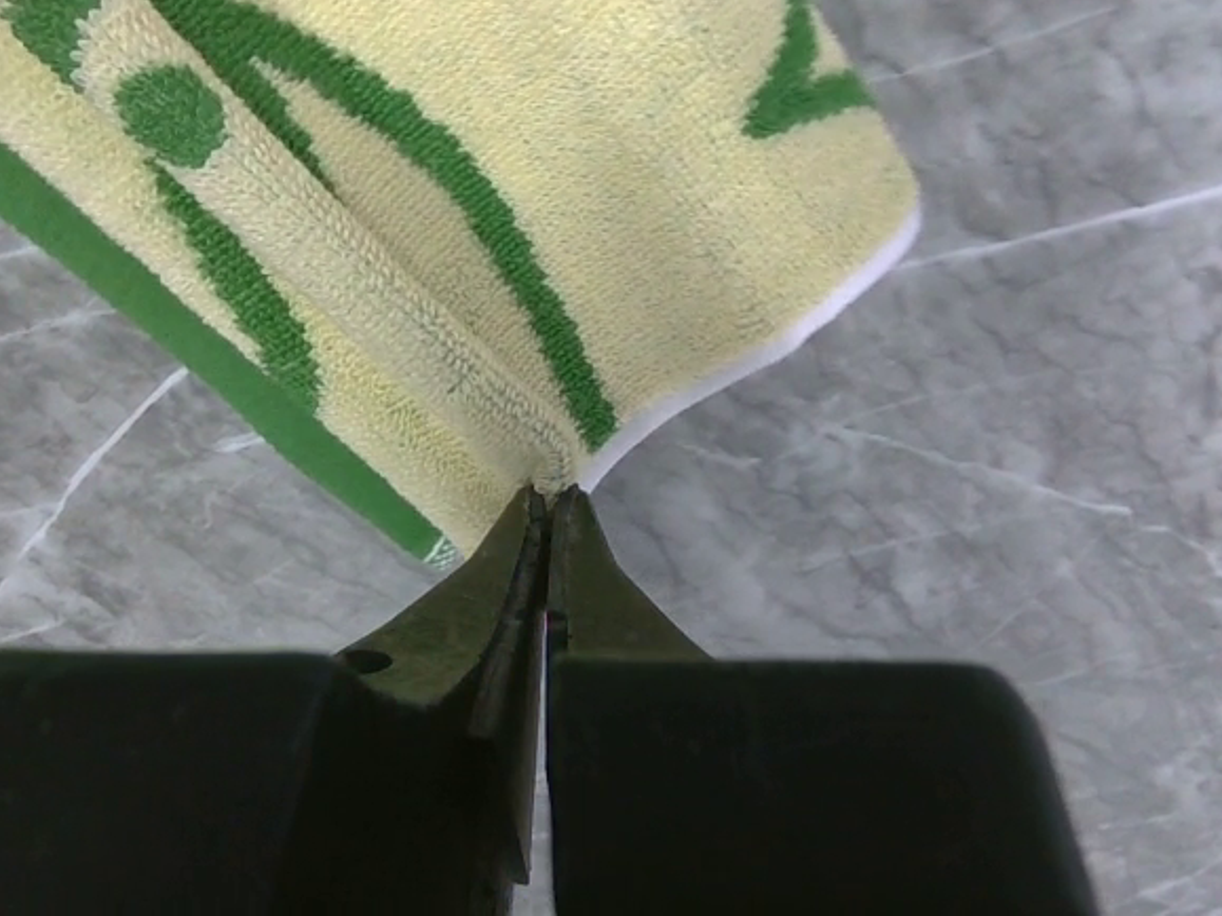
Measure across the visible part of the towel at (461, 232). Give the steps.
Physical size ≈ 14.9 cm
Edge pixels: (28, 232), (914, 232)
Size in the image = 914 − 28 = 886 px
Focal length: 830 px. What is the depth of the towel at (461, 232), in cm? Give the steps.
Distance from the camera = focal length × physical size / size in the image = 830 × 14.9 / 886 = 14.0 cm
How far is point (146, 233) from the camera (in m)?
0.122
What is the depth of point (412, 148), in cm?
13.4
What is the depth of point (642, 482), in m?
0.194
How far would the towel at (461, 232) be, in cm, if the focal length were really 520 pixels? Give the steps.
Distance from the camera = focal length × physical size / size in the image = 520 × 14.9 / 886 = 8.7 cm
